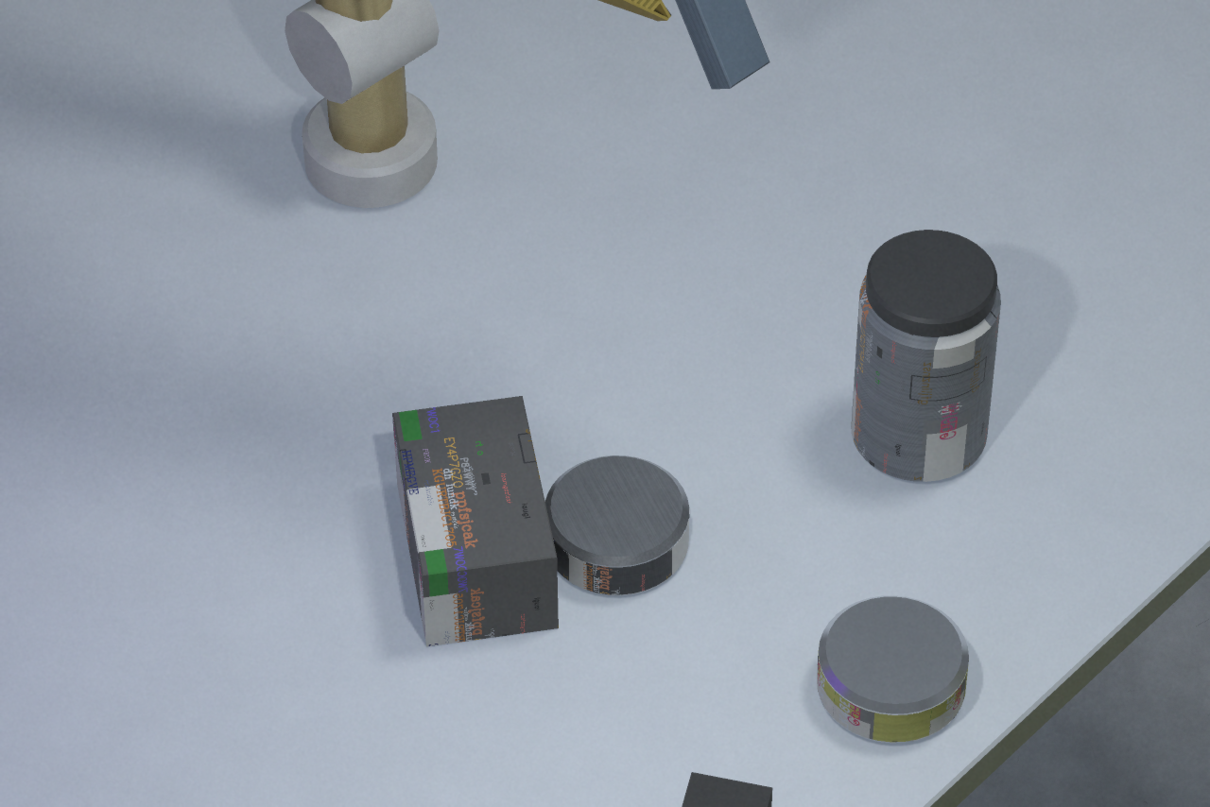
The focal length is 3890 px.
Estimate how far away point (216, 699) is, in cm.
221.6
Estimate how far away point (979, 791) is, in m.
3.27
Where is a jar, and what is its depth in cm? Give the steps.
Position in the image: (925, 355)
Edges: (917, 481), (935, 229)
Span in pixels = √((935 - 917)² + (481 - 229)²) = 253 px
True span ≈ 15.6 cm
Depth = focal length × true span / span in pixels = 3890 × 15.6 / 253 = 239.9 cm
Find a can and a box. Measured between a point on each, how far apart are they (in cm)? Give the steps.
Can: pixel (618, 524), depth ≈ 225.5 cm
Box: pixel (475, 521), depth ≈ 221.7 cm
Gap across the image ≈ 8.2 cm
Depth gap = 225.5 - 221.7 = 3.8 cm
Straight-line distance = √(gap across the image² + depth gap²) = √(8.2² + 3.8²) = 9.0 cm
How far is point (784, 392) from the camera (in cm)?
237.1
